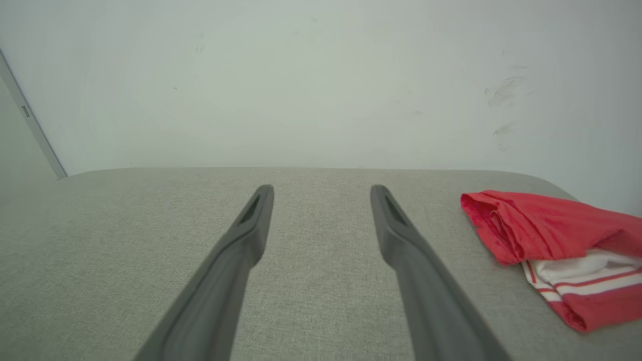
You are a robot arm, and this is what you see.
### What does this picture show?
It shows a gripper facing a grey surface with a bunched red and white cloth on it, in front of a pale wall.

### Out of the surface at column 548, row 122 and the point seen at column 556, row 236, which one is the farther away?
surface at column 548, row 122

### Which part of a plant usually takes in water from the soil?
The roots

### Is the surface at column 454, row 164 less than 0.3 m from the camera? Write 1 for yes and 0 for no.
0

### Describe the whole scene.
Two grey gripper fingers reach in from the bottom over a plain grey surface. A crumpled piece of red fabric with some white and stripes lies at the right. Behind the surface is a pale wall with a few faint smudges.

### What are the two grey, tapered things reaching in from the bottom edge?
Gripper fingers

